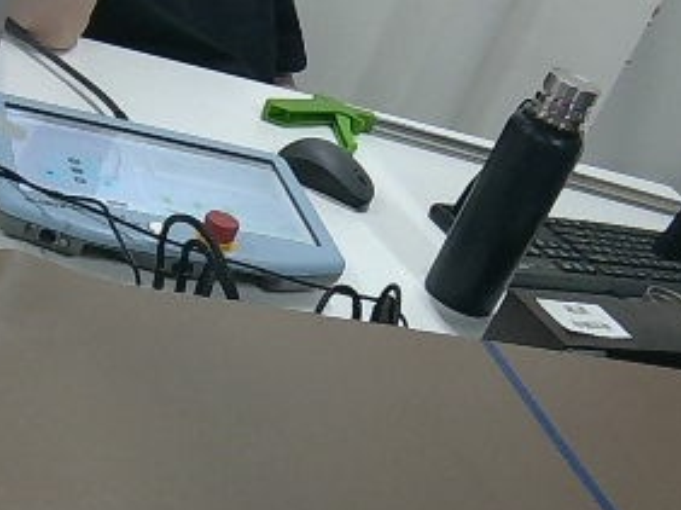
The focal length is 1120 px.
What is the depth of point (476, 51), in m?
2.583
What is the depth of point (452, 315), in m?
1.026
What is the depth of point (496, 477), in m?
0.626
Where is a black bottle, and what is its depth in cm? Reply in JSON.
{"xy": [532, 158], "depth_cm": 96.6}
